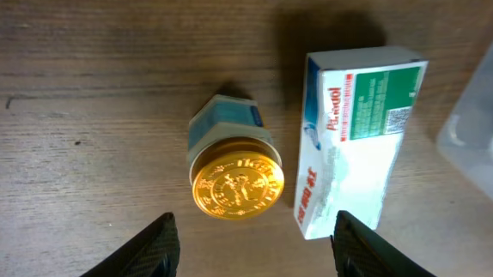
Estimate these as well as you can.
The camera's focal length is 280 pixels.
What is the depth value of the container located at (234, 158)?
Options: 10.9 cm | 5.0 cm
10.9 cm
Give the horizontal offset in the image from the fingertips to the container located at (234, 158).
left 0.9 cm
If I want the jaws centered on the container located at (234, 158) vertically in the wrist view, how far up or down do I go?
up 1.4 cm
